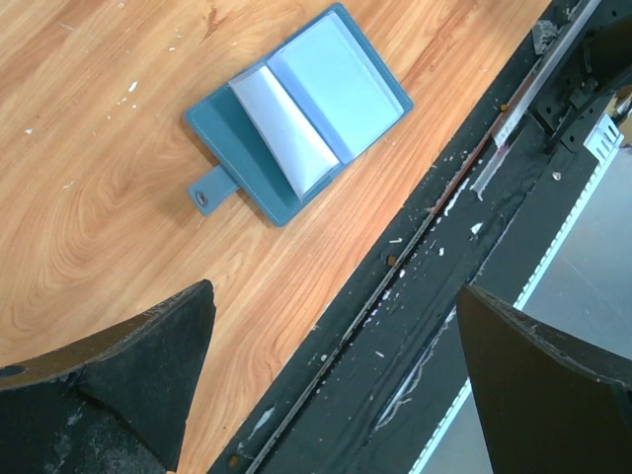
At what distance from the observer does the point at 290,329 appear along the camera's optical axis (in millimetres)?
335

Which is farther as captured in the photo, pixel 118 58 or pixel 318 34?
pixel 318 34

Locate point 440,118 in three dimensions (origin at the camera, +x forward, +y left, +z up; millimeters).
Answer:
(373, -111, 105)

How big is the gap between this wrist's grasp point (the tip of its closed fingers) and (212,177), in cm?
17.9

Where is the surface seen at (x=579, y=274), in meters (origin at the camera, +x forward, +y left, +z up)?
(0.425, -0.273, -0.038)

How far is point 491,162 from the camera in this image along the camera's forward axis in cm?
39.2

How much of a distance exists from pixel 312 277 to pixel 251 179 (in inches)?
3.58

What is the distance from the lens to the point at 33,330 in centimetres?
28.4

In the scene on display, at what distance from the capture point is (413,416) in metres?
0.37

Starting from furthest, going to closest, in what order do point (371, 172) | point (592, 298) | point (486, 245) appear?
point (592, 298), point (486, 245), point (371, 172)

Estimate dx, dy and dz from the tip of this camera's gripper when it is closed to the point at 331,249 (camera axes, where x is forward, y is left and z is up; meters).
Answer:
(0.195, -0.006, 0.009)

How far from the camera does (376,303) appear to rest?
0.36m

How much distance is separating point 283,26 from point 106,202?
0.18m

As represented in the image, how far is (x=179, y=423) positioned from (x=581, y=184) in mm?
446

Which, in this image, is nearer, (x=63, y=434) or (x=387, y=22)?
(x=63, y=434)

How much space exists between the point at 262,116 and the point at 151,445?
240 mm

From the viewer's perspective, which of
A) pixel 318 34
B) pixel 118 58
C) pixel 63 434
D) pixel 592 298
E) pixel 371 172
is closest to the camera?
pixel 63 434

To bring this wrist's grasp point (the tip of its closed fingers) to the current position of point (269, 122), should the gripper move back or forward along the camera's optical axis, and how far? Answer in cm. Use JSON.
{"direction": "forward", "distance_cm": 15.7}

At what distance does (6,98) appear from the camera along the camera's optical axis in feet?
0.91

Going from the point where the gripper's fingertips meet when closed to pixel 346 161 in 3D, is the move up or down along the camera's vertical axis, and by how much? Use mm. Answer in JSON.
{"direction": "up", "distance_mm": 78}

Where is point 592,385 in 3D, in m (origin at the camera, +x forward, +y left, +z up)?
(0.069, -0.047, -0.025)

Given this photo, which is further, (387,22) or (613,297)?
(613,297)

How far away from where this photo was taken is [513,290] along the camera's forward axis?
0.40 metres

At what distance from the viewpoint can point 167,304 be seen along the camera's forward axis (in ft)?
0.39

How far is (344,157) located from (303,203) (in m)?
0.05

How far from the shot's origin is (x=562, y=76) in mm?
405

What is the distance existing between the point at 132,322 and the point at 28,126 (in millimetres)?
241
